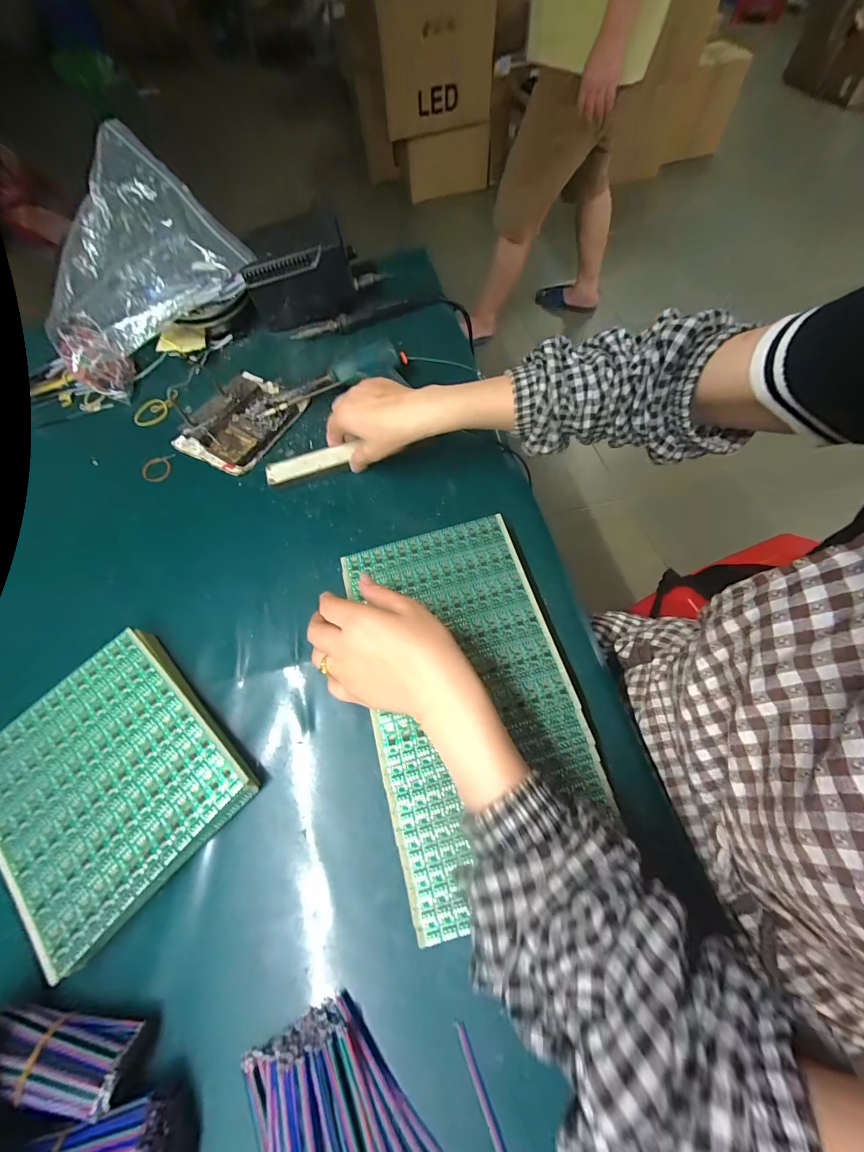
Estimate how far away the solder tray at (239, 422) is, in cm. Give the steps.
Opposite edges: (276, 382), (205, 463)
Real size ≈ 13.9 cm
Apparent size = √((276 − 205)² + (463 − 382)²) = 108 px
Focal length ≈ 390 px
Distance = focal length × real size ÷ apparent size = 390 × 13.9 ÷ 108 = 50.2 cm
